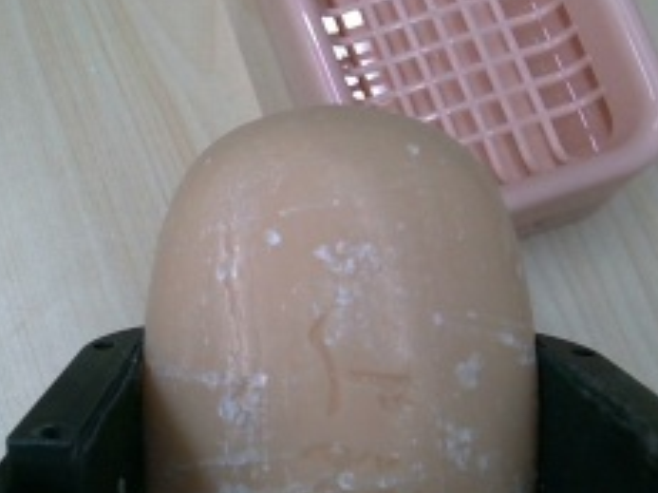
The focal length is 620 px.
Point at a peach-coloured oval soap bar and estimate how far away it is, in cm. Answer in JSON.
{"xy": [343, 383], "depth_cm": 7.3}
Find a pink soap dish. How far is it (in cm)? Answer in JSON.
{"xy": [519, 61], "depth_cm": 17.4}
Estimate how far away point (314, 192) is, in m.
0.08
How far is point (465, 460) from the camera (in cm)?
7.5
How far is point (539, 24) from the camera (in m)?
0.17
